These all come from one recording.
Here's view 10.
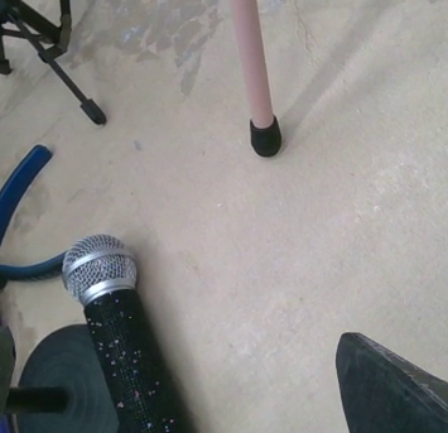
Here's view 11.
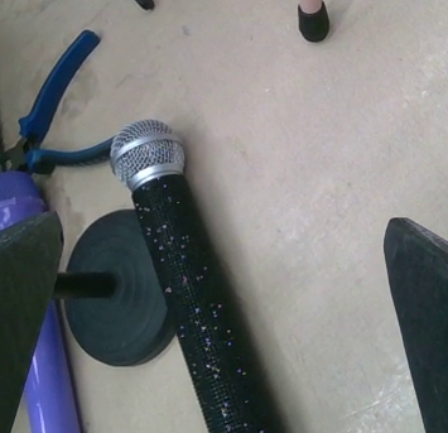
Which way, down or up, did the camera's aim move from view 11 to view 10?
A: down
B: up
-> B
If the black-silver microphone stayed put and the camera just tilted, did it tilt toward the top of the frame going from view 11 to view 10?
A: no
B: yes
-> B
